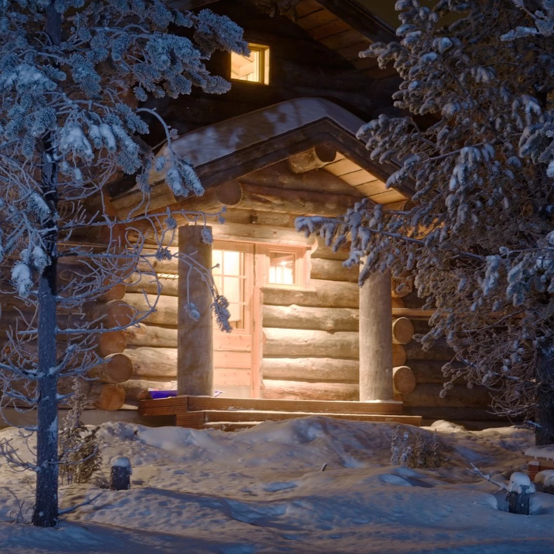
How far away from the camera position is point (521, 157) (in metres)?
8.23

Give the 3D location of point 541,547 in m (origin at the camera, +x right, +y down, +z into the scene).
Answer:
(1.97, 2.01, 5.97)

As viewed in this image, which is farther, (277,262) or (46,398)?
(277,262)

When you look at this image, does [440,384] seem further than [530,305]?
Yes

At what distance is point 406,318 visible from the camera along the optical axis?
43.6 ft

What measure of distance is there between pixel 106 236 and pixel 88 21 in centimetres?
481

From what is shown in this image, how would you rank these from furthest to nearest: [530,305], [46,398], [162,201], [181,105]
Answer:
[181,105]
[162,201]
[530,305]
[46,398]

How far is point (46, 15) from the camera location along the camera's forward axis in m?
6.50

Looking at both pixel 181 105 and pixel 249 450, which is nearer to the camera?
pixel 249 450

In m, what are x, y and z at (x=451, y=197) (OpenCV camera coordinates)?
(1.92, -0.88, 8.83)

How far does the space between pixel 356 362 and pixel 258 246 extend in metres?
2.54

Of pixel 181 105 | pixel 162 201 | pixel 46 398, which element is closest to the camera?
pixel 46 398

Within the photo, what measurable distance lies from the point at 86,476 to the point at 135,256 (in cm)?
293

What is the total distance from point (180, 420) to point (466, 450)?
3.88 m

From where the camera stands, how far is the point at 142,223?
444 inches

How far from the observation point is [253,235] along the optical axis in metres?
12.7

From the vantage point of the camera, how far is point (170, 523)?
660 cm

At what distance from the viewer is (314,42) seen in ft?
47.0

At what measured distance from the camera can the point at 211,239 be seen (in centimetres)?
634

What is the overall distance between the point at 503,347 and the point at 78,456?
4.91 meters

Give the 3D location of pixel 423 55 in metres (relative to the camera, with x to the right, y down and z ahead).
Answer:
(1.62, -2.45, 8.84)

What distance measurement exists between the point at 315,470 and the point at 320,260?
4852 millimetres

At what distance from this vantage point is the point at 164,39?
6.31 meters
